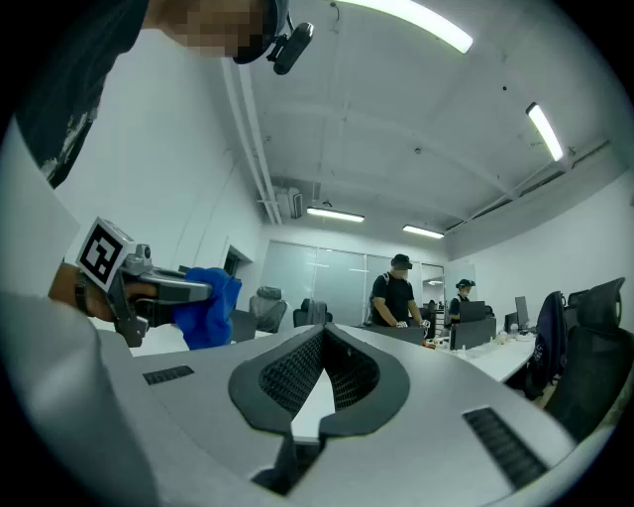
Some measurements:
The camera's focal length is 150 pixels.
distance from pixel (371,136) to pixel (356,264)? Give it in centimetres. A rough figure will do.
262 cm

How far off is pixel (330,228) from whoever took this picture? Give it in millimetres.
3658 mm

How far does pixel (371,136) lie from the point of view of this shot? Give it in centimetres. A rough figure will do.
195 cm

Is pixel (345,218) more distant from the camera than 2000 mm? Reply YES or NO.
YES

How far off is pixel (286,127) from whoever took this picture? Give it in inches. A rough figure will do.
74 in

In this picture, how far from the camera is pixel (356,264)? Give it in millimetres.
3468 mm

